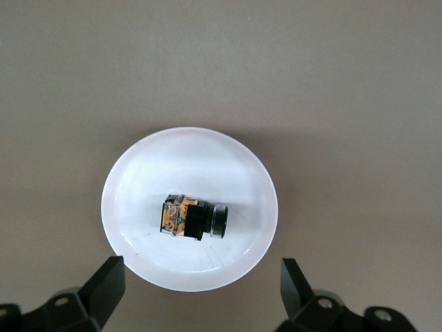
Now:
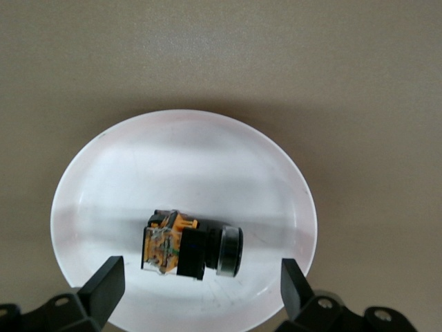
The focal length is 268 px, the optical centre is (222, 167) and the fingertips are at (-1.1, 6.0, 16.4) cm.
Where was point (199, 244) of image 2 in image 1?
[198, 215]
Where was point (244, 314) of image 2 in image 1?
[230, 271]
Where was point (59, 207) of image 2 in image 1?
[107, 191]
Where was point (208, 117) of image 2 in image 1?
[206, 133]
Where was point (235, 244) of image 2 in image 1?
[222, 216]
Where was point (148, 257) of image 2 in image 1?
[165, 223]
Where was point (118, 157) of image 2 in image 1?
[145, 158]
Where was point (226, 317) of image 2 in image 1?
[218, 273]
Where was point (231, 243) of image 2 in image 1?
[219, 215]
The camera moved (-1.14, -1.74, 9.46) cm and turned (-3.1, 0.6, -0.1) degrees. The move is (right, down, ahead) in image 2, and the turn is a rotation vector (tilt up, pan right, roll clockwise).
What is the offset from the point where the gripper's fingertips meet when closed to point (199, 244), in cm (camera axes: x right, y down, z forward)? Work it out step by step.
Same point in image 1: (198, 215)
Lens distortion: small
Corrected for the turn = (198, 215) rotated by (3.1, -0.6, 0.1) degrees = (195, 200)
Shift in y = 200 - 244 = -44 px
Pixels from centre = 200 - 167 = 33 px
Depth = (focal length * move down - pixels from centre * move ahead) / shift = (268 * (-1.74) - 33 * 9.46) / (-44) = (-466.32 - 312.18) / (-44) = -778.5 / (-44) = 17.7 cm
Right of the camera = (x - centre x) * depth / focal length = (199 - 222) * 17.7 / 268 = -1.5 cm
Down from the camera = (y - centre y) * depth / focal length = (244 - 167) * 17.7 / 268 = 5.1 cm
From the fingertips = (right, down, depth) - fingertips = (-1.5, 5.1, 17.7) - (-1.1, 6.0, 16.4) = (-0.4, -0.9, 1.3) cm
Between the fingers? maybe
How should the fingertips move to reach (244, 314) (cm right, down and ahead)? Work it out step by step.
Same point in image 1: (230, 271)
Lens distortion: small
Corrected for the turn = (230, 271) rotated by (3.1, -0.6, 0.1) degrees = (227, 255)
Shift in y = 255 - 314 = -59 px
Pixels from centre = 255 - 167 = 88 px
Depth = (focal length * move down - pixels from centre * move ahead) / shift = (268 * (-1.74) - 88 * 9.46) / (-59) = (-466.32 - 832.48) / (-59) = -1298.8 / (-59) = 22.0 cm
Right of the camera = (x - centre x) * depth / focal length = (244 - 222) * 22.0 / 268 = 1.8 cm
Down from the camera = (y - centre y) * depth / focal length = (314 - 167) * 22.0 / 268 = 12.1 cm
From the fingertips = (right, down, depth) - fingertips = (1.8, 12.1, 22.0) - (-1.1, 6.0, 16.4) = (2.9, 6.1, 5.6) cm
Between the fingers? no
